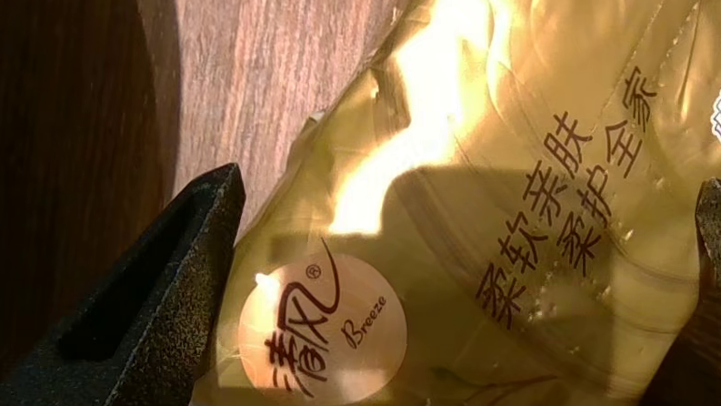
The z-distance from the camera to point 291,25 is 18 cm.
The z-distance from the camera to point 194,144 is 18 cm.
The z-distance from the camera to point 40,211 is 18 cm.
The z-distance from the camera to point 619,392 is 11 cm.
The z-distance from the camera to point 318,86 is 18 cm.
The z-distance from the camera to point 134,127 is 18 cm.
